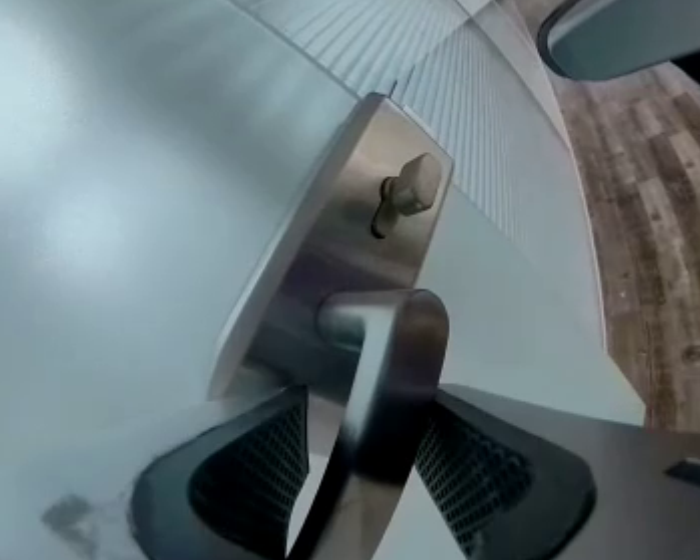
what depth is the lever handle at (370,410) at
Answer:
0.083 m
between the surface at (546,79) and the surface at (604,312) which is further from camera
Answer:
The surface at (546,79)
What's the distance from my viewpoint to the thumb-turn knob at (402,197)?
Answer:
0.121 m
